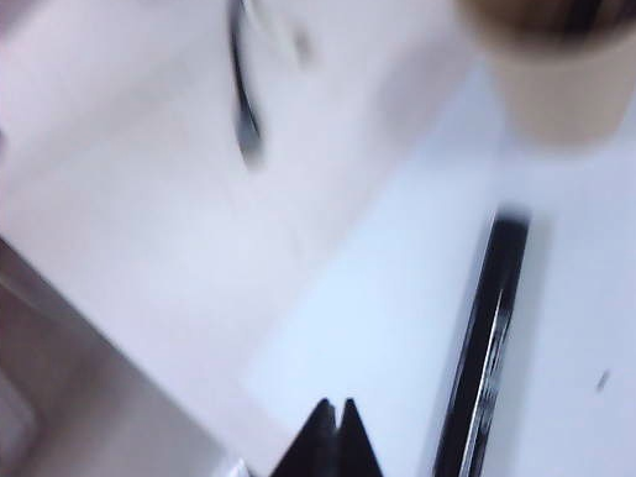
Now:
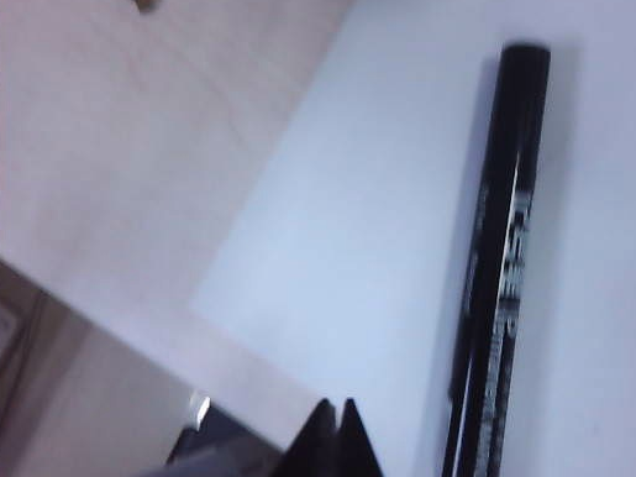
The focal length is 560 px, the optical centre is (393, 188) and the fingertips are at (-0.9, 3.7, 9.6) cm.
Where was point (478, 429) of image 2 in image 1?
out of view
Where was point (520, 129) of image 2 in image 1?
[504, 268]
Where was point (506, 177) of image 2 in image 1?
[491, 303]
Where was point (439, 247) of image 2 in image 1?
[437, 354]
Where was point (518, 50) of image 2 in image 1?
[504, 223]
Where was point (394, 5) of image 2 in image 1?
[423, 176]
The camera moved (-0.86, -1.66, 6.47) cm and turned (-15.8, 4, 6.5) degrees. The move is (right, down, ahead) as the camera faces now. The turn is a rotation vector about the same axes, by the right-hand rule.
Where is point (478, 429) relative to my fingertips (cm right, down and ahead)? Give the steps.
Same point in image 1: out of view, so can't triangulate
Depth by eye ≈ 15.4 cm
Right of the camera = (x - centre x) * depth / focal length = (478 - 393) * 15.4 / 560 = 2.3 cm
Down from the camera = (y - centre y) * depth / focal length = (429 - 188) * 15.4 / 560 = 6.6 cm
Offset = (right, down, depth) - fingertips = (2.3, 6.6, 15.4) - (-0.9, 3.7, 9.6) = (3.2, 2.9, 5.8) cm
Would the fingertips close on that exact spot? no
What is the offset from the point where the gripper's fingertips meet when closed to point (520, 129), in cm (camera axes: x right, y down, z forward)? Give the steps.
Same point in image 1: (504, 268)
Lens distortion: small
Without the rotation = (504, 268) rotated by (15.8, -4, -6.5) degrees = (463, 102)
Parallax in x = 463 - 520 = -57 px
Pixels from centre = 463 - 393 = 70 px
Depth = (focal length * move right - pixels from centre * move ahead) / parallax = (560 * (-0.86) - 70 * 6.47) / (-57) = (-481.6 - 452.9) / (-57) = -934.5 / (-57) = 16.4 cm
Right of the camera = (x - centre x) * depth / focal length = (520 - 393) * 16.4 / 560 = 3.7 cm
Down from the camera = (y - centre y) * depth / focal length = (129 - 188) * 16.4 / 560 = -1.7 cm
Offset = (right, down, depth) - fingertips = (3.7, -1.7, 16.4) - (-0.9, 3.7, 9.6) = (4.6, -5.4, 6.8) cm
Would the fingertips close on that exact spot? no
